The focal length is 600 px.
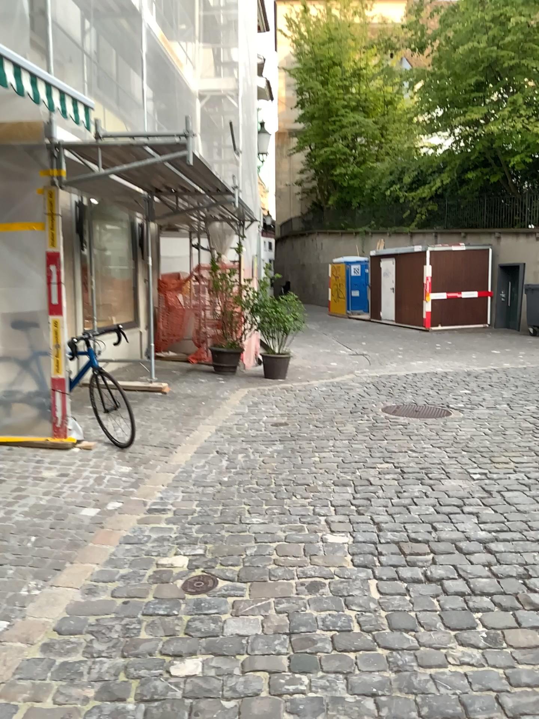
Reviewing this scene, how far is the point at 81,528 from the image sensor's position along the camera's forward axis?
339 cm

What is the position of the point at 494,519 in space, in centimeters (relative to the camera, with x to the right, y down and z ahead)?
(130, 94, 348)

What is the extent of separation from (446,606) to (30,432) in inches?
143

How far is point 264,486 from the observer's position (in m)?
4.11

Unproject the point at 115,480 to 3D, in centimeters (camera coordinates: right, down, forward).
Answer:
(-108, 85, 415)

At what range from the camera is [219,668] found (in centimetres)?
223

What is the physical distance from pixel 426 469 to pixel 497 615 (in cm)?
194

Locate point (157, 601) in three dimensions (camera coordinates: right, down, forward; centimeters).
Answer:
(-51, 109, 268)

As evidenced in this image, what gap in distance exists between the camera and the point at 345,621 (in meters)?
2.51

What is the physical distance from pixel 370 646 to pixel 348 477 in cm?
196

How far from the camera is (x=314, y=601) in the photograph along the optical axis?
8.76ft

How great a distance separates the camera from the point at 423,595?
2697mm

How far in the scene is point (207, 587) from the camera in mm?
2797

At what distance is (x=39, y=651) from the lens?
7.66 feet

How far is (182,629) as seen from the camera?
8.09 feet
